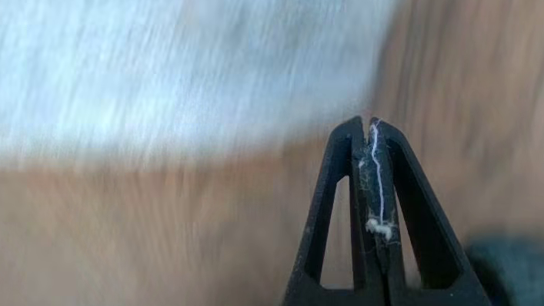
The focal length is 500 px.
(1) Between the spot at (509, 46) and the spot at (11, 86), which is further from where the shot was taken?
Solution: The spot at (509, 46).
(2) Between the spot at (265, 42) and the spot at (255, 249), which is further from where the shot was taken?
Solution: The spot at (255, 249).
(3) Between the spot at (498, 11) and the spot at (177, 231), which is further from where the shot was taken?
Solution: The spot at (177, 231).
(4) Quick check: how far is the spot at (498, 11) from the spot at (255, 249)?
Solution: 27.8 cm.
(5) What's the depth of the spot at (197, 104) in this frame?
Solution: 27.1 cm.
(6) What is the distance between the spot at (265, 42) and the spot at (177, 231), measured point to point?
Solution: 20.8 cm.
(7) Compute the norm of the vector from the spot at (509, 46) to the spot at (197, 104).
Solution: 19.6 cm.
